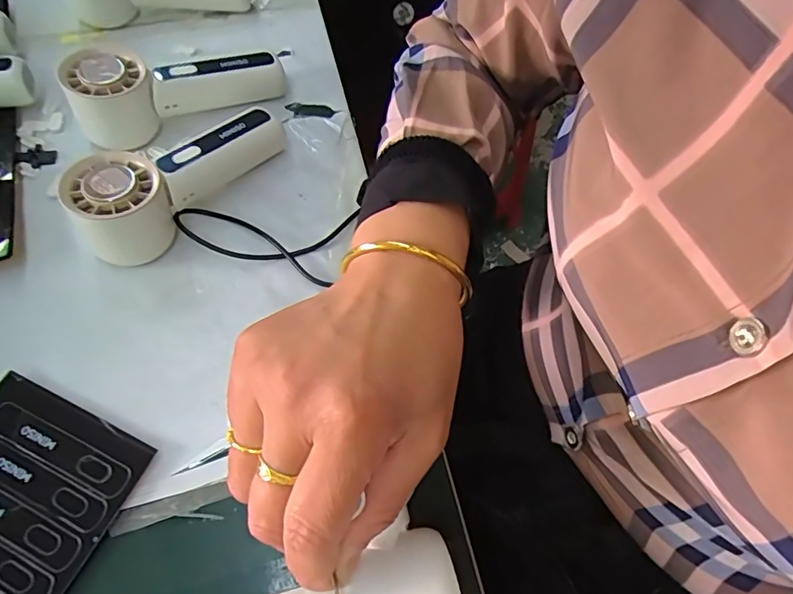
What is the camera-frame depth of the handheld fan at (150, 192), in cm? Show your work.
Edges: (61, 206), (287, 140)
Physical size across the line of sight ≈ 16.2 cm
Apparent size = sqrt((287 - 61)^2 + (206 - 140)^2) = 235 px
Focal length ≈ 530 px
Depth = focal length * physical size / apparent size = 530 * 16.2 / 235 = 36.5 cm
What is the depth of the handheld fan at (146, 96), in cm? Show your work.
Edges: (60, 86), (286, 86)
Physical size across the line of sight ≈ 17.3 cm
Apparent size = 286 - 60 = 226 px
Depth = focal length * physical size / apparent size = 530 * 17.3 / 226 = 40.6 cm
